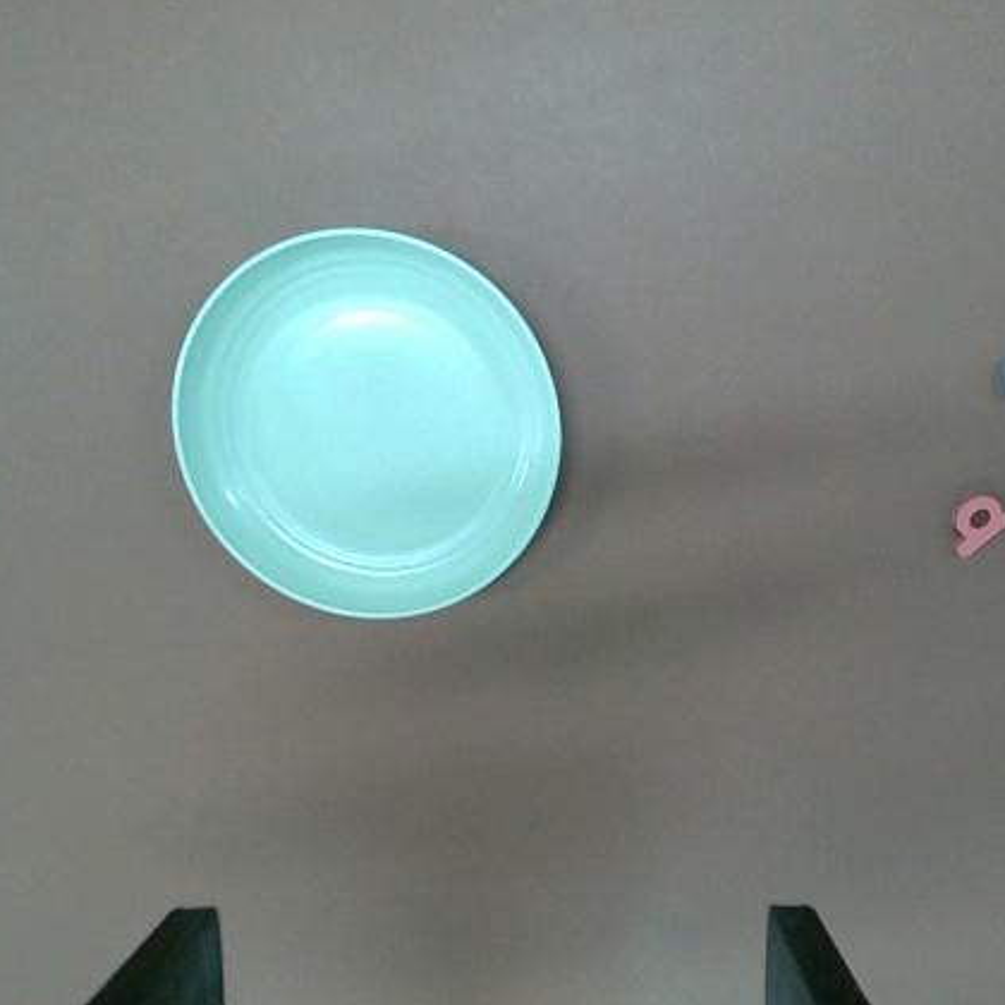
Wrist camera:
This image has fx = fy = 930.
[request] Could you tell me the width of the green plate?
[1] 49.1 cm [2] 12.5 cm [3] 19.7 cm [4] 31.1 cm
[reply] [3]
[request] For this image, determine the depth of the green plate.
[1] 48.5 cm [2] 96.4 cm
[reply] [1]
